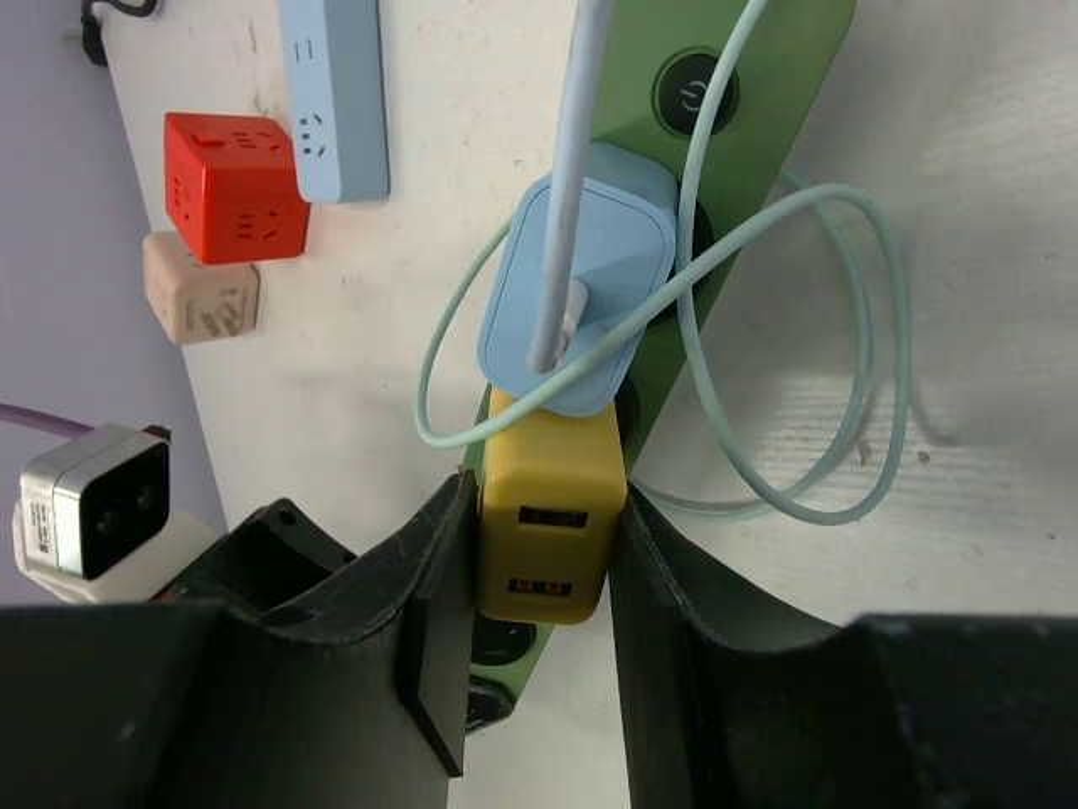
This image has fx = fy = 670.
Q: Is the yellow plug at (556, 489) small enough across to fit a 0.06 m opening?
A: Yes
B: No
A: A: Yes
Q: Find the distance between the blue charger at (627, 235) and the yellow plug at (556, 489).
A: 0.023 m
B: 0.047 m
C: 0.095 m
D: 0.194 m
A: B: 0.047 m
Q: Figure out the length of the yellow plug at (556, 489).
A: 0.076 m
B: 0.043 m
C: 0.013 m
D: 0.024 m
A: B: 0.043 m
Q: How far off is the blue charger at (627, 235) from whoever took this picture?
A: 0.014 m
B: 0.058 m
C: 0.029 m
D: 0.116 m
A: D: 0.116 m
